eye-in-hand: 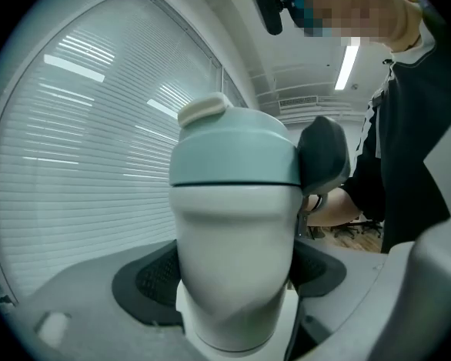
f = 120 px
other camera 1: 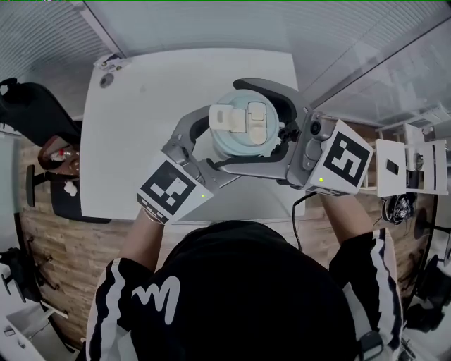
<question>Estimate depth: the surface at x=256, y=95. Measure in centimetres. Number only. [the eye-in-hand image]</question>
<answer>234.7</answer>
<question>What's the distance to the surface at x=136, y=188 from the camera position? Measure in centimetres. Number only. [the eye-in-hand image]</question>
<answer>38.1</answer>
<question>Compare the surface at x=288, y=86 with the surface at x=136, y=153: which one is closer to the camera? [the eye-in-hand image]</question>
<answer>surface at x=136, y=153</answer>
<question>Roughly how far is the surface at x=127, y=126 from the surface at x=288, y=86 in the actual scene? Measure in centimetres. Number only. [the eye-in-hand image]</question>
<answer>315.5</answer>
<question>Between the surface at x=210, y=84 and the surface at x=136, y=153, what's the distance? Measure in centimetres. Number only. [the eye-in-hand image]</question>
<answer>84.2</answer>
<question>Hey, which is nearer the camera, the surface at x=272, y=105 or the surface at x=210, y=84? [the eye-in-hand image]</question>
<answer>surface at x=210, y=84</answer>
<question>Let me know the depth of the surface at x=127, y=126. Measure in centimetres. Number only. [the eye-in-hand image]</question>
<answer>34.6</answer>
